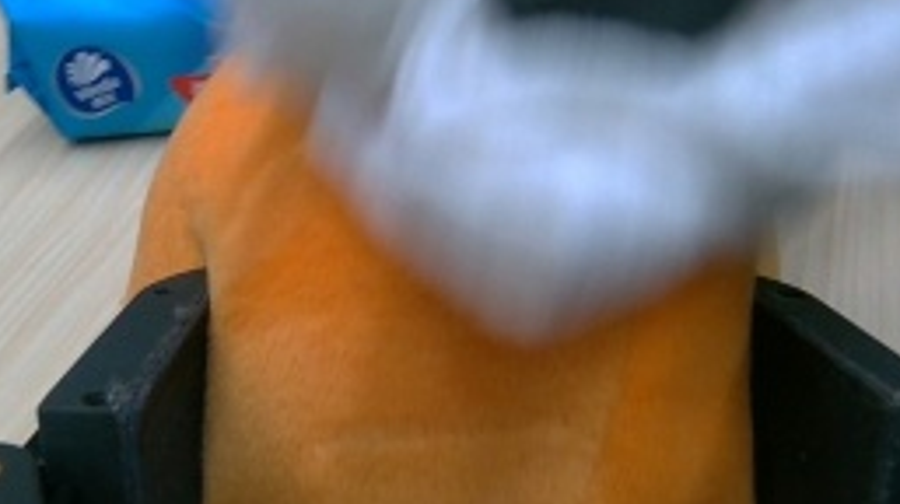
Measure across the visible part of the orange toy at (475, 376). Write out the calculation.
Actual size ~ 5.7 cm
Edge pixels: (207, 374), (746, 380)
Size in pixels = sqrt((746 - 207)**2 + (380 - 374)**2) = 539 px
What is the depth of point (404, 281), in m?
0.070
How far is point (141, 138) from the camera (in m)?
0.318
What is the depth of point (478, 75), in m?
0.059
